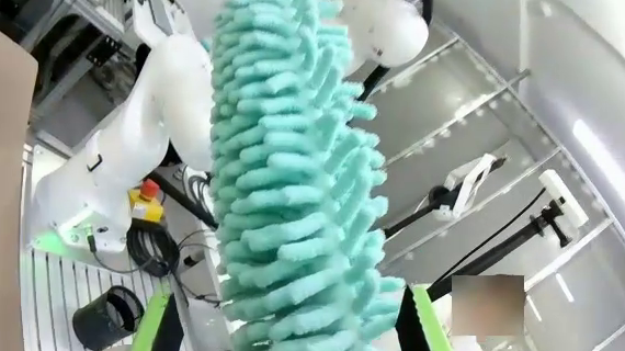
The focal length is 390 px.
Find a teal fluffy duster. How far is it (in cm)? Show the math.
Location: (298, 171)
Edges: (215, 209), (370, 194)
Size in pixels = √((370 − 215)² + (209 − 194)²) = 156 px
Actual size ≈ 6.8 cm
Distance from the camera = focal length × actual size ÷ size in pixels = 390 × 6.8 ÷ 156 = 17.0 cm
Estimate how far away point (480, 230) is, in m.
2.099
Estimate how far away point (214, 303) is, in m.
0.922
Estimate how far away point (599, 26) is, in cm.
134.1
